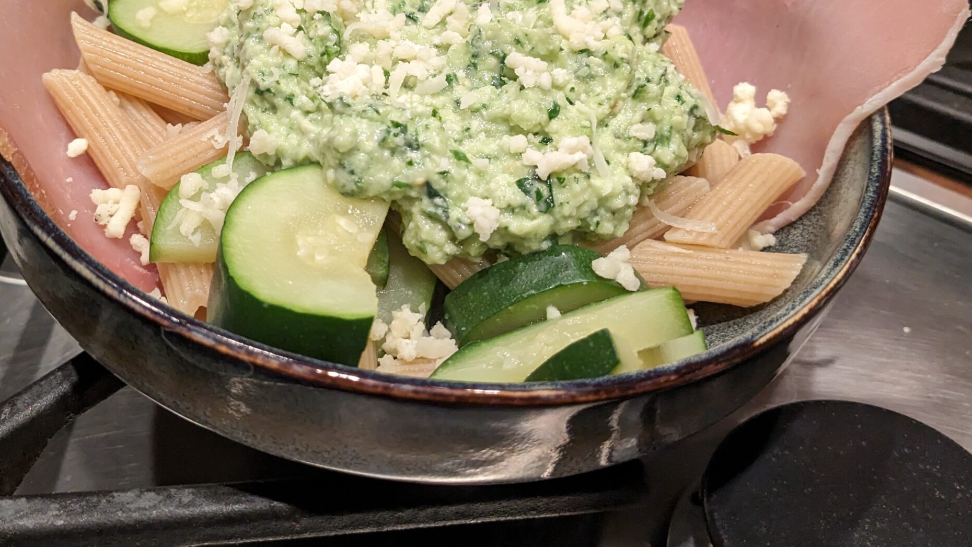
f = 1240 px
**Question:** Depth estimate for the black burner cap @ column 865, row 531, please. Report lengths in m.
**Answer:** Around 0.245m.

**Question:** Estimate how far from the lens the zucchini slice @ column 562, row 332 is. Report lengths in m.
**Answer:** 0.244m, roughly.

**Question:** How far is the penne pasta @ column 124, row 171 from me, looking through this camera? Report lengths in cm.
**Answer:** Looks like 28.0cm.

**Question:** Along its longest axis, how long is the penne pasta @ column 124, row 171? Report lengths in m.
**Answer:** 0.062m, roughly.

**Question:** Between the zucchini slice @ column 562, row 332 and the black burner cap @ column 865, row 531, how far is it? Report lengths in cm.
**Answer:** Looks like 7.2cm.

